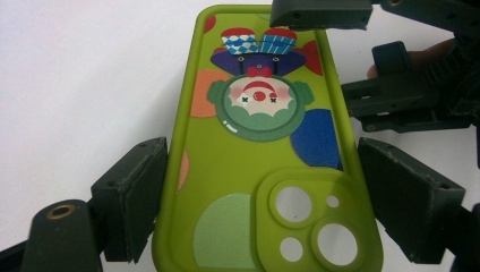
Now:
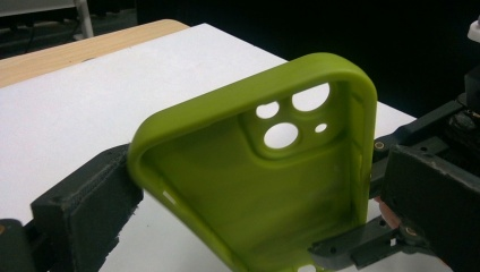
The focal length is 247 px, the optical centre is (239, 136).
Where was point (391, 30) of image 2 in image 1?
out of view
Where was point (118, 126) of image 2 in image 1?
[88, 48]
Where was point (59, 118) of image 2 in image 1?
[19, 49]
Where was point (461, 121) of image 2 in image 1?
moved
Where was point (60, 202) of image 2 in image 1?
on the gripper
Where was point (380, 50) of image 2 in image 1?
out of view
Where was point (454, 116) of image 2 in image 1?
moved
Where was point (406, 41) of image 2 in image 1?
out of view
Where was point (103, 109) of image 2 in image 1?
[66, 30]
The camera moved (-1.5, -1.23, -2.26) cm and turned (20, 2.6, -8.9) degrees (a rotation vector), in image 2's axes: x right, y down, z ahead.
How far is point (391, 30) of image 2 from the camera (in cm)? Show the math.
Same point in image 1: out of view, so can't triangulate
Depth by eye ≈ 69.3 cm
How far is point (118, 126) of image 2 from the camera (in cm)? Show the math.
Same point in image 1: (88, 48)
Lens distortion: small
With the camera's turn undone = (88, 48) rotated by (-20, -2.6, 8.9) degrees = (92, 115)
Parallax in x = 92 − 118 = -26 px
Pixels from centre = 92 − 239 = -147 px
Depth = (focal length × move right − pixels from centre × move ahead) / parallax = (247 × (-1.5) − (-147) × (-2.26)) / (-26) = (-370.5 − 332.22) / (-26) = -702.72 / (-26) = 27.0 cm
